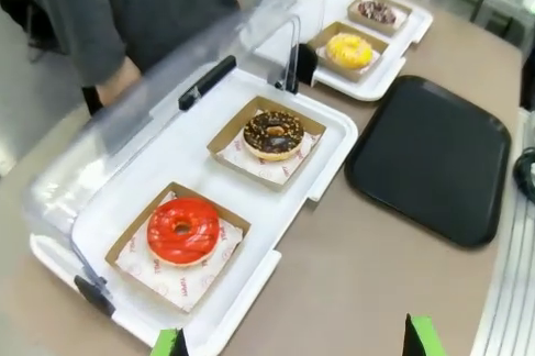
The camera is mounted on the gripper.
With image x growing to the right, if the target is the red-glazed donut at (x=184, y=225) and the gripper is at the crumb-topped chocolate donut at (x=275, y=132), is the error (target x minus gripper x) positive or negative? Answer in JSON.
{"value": "negative"}

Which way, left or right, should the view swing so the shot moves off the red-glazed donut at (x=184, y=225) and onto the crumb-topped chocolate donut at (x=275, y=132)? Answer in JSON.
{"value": "right"}

